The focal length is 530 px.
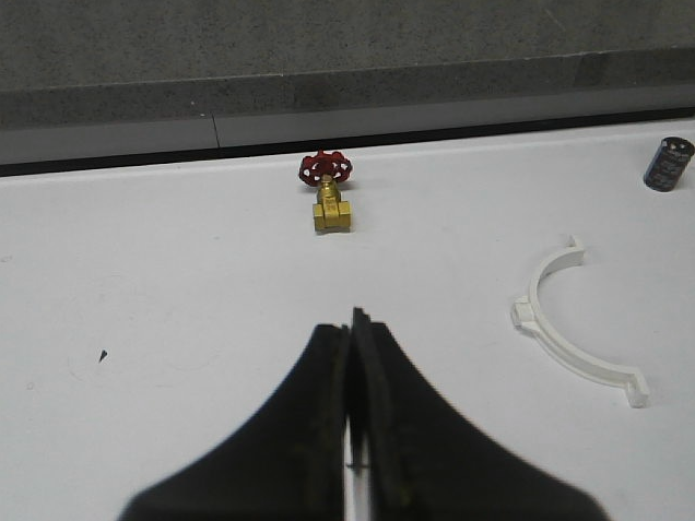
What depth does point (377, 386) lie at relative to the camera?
93mm

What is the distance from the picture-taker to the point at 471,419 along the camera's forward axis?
14.83 inches

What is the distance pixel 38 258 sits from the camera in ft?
1.58

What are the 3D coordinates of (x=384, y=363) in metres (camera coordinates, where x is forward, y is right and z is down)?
(0.104, 0.007, 0.020)

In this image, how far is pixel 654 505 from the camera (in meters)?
0.34

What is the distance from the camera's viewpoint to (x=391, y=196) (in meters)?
0.53

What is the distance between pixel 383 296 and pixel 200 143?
26.8cm

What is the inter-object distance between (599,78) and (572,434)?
1.175 ft

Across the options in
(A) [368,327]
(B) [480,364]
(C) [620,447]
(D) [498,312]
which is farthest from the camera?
(D) [498,312]

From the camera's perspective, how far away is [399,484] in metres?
0.07

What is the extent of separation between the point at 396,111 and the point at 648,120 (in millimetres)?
296

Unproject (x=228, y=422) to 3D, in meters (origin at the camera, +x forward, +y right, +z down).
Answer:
(0.379, -0.082, 0.112)

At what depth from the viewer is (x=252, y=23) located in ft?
1.86

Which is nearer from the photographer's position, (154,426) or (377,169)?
(154,426)

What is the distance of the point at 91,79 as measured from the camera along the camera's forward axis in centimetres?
49.5

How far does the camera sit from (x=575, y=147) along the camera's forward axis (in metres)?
0.57

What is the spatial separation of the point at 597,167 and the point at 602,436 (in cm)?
29.2

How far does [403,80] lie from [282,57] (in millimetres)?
121

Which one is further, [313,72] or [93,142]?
[93,142]

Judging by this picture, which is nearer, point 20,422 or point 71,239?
point 20,422

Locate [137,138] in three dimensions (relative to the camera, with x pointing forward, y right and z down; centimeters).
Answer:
(55.0, -21.7, -12.6)

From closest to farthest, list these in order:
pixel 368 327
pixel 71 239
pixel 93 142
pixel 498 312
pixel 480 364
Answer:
1. pixel 368 327
2. pixel 480 364
3. pixel 498 312
4. pixel 71 239
5. pixel 93 142

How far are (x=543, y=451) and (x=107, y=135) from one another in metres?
0.49
